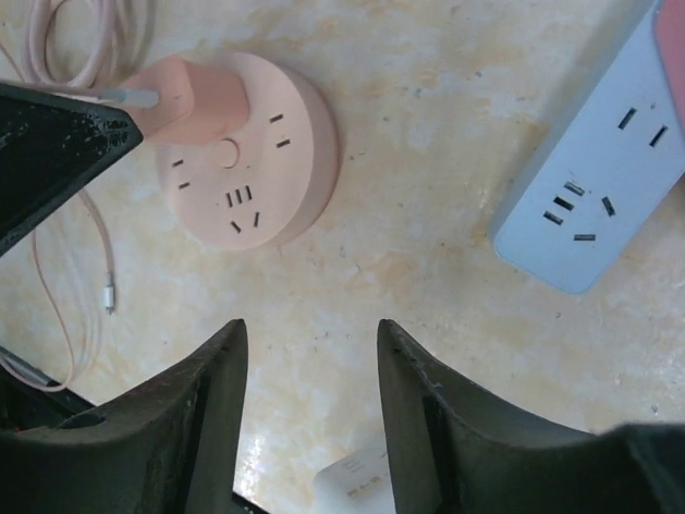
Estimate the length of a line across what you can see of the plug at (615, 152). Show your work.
Real size ~ 4.5 cm
Edges: (563, 116), (669, 189)
Apparent size = sqrt((669 - 563)**2 + (189 - 116)**2) = 129 px
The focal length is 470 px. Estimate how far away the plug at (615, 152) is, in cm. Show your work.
Distance = focal length * real size / apparent size = 470 * 4.5 / 129 = 16.4 cm
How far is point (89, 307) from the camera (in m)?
0.35
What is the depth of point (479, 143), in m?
0.22
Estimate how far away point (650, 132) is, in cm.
16.2
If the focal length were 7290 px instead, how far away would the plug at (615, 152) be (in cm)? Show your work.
Distance = focal length * real size / apparent size = 7290 * 4.5 / 129 = 254.3 cm
